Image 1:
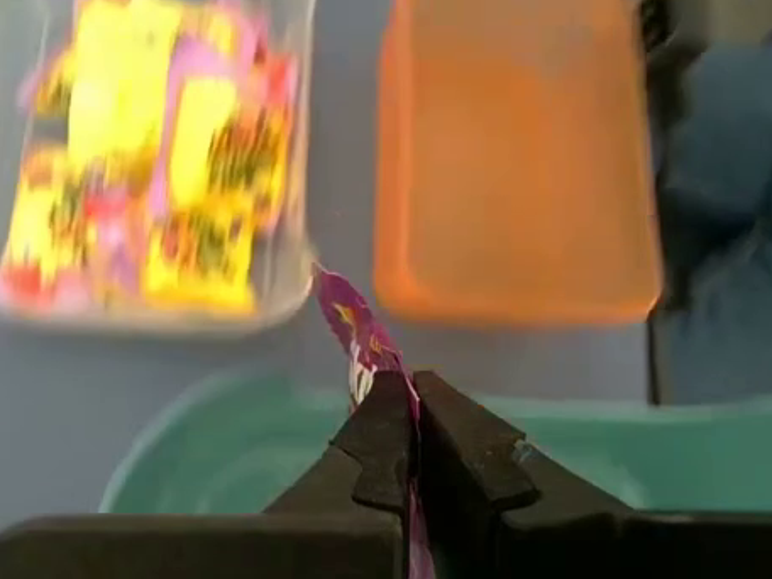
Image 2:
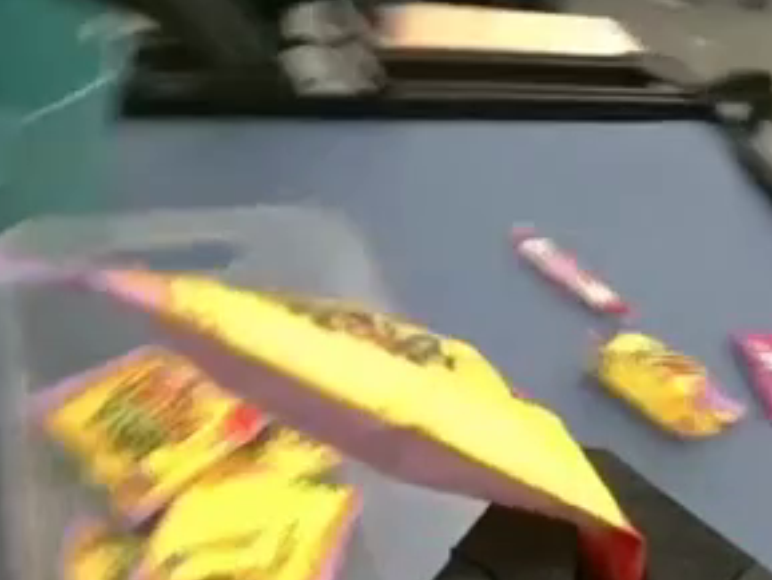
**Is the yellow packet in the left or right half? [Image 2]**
right

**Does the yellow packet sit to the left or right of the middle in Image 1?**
left

